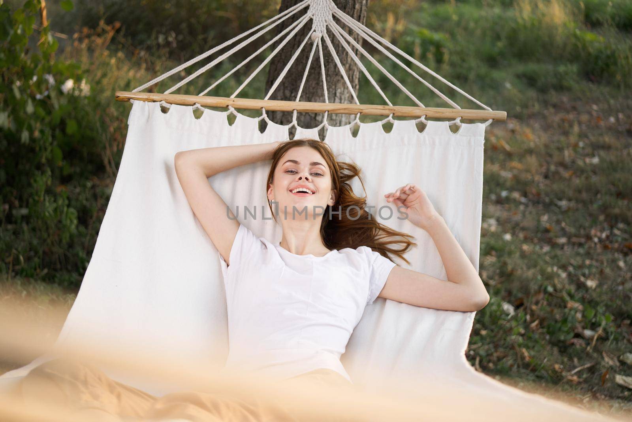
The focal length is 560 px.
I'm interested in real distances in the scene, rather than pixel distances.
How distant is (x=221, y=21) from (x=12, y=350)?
389 cm

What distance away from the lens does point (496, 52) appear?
5.59 meters

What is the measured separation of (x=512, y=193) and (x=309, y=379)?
271 cm

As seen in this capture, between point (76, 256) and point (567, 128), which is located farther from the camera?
point (567, 128)

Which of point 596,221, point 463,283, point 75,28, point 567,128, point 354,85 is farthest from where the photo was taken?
point 75,28

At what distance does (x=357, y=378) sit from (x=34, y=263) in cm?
187

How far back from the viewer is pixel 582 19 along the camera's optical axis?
5.84 m

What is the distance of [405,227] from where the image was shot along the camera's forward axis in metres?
1.97

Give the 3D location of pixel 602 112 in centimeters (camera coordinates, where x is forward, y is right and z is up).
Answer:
(461, 237, 81)

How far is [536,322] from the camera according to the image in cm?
266

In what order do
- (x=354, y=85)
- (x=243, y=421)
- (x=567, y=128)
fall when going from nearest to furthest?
1. (x=243, y=421)
2. (x=354, y=85)
3. (x=567, y=128)

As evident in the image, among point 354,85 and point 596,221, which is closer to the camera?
point 354,85

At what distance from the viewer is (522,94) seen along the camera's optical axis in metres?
4.98

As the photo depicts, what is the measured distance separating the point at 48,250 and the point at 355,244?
181cm

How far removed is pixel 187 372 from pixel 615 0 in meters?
6.05

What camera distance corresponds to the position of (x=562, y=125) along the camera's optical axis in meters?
4.50

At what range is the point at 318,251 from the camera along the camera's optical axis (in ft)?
6.27

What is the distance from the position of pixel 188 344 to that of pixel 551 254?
2.23 m

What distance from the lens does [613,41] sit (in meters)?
5.27

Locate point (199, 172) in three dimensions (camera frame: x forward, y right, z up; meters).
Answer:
(1.91, -0.40, 0.13)

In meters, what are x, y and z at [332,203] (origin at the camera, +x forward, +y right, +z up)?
(2.01, 0.06, 0.03)

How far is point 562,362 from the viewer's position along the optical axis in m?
2.47

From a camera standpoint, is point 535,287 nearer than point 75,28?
Yes
